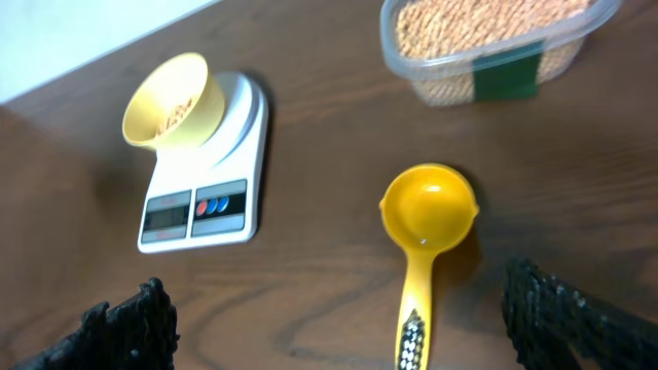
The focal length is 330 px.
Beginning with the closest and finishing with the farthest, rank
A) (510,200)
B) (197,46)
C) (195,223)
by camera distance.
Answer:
(510,200) < (195,223) < (197,46)

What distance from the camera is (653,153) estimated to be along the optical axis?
8.90 inches

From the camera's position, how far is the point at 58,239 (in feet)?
1.527

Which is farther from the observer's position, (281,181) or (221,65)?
(221,65)

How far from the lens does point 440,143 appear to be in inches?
11.58

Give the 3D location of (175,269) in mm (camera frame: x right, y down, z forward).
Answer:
(-160, 92, 352)

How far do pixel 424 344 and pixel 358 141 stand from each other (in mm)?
189

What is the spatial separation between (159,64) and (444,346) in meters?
0.613

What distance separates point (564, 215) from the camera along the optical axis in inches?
9.05

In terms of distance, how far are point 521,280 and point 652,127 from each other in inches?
9.55

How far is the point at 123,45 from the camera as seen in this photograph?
2.285 feet

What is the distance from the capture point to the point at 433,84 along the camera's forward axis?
0.269 meters

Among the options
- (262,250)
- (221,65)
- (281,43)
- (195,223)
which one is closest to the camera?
(262,250)

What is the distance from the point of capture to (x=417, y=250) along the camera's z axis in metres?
0.237

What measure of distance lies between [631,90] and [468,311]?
20.8 cm

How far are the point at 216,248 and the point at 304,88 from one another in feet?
0.683

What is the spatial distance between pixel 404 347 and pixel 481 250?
0.088 meters

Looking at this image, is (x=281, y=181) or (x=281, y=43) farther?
(x=281, y=43)

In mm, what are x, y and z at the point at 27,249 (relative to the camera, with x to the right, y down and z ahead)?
(-440, 97, 487)

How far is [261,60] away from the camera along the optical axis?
0.465m

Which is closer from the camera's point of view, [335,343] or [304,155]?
[335,343]

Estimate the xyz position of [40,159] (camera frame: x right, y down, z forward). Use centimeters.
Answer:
(-52.4, -4.3, 60.7)

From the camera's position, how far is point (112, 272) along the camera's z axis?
39.0 centimetres
